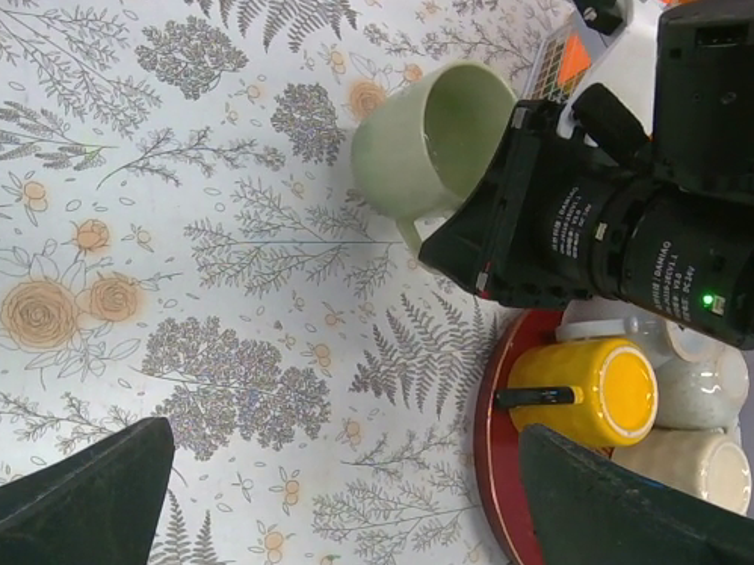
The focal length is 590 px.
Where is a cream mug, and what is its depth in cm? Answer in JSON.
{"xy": [701, 464], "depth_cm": 48.6}
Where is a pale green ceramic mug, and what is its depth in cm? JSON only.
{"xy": [423, 151], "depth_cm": 34.4}
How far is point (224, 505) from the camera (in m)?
0.375
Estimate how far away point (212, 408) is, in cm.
37.7
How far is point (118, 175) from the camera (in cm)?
36.2
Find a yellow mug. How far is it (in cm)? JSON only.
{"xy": [608, 411], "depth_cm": 43.1}
